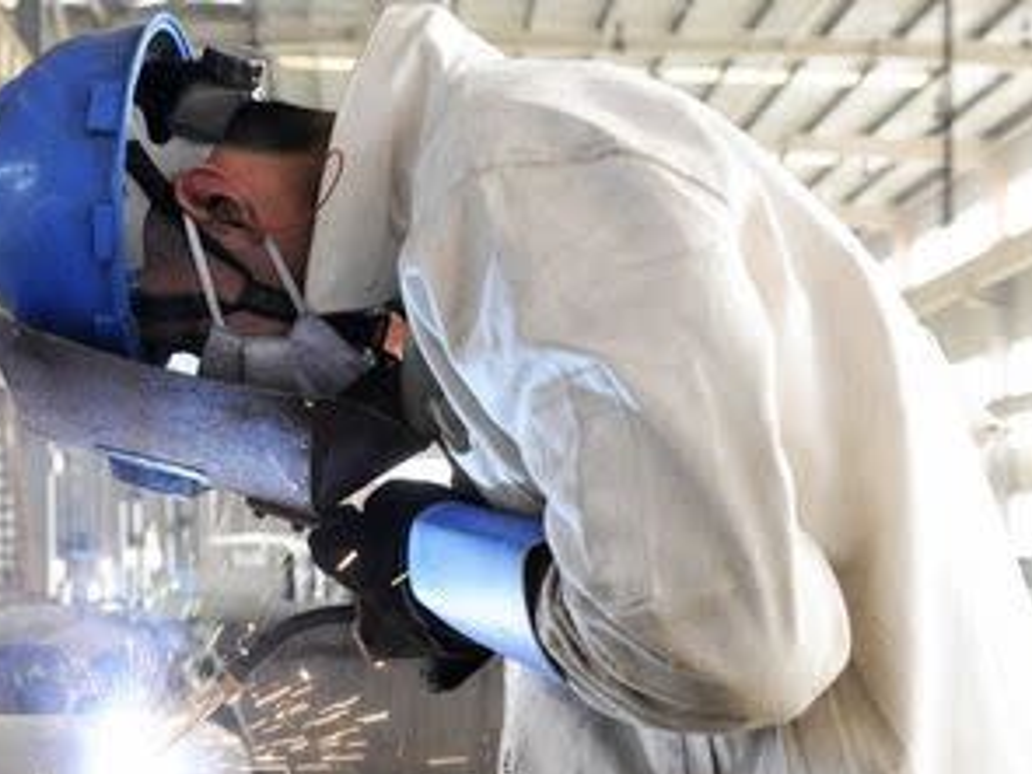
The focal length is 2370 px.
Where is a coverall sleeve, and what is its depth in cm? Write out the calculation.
Position in the image: (638, 432)
Edge pixels: (526, 166), (750, 726)
Apparent span = sqrt((750 - 526)**2 + (726 - 166)**2) = 603 px
True span ~ 32.5 cm
Distance = focal length * true span / apparent span = 2370 * 32.5 / 603 = 127.7 cm
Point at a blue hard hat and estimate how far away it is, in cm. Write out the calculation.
Position in the image: (64, 183)
Edge pixels: (43, 327), (85, 36)
Apparent span = sqrt((85 - 43)**2 + (327 - 36)**2) = 294 px
True span ~ 20.0 cm
Distance = focal length * true span / apparent span = 2370 * 20.0 / 294 = 161.2 cm
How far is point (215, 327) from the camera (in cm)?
154.9
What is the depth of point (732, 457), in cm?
126.1
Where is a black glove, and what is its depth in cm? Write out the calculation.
Position in the image: (386, 583)
Edge pixels: (348, 506), (442, 688)
Apparent span = sqrt((442 - 348)**2 + (688 - 506)**2) = 205 px
True span ~ 14.1 cm
Distance = focal length * true span / apparent span = 2370 * 14.1 / 205 = 163.0 cm
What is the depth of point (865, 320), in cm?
137.9
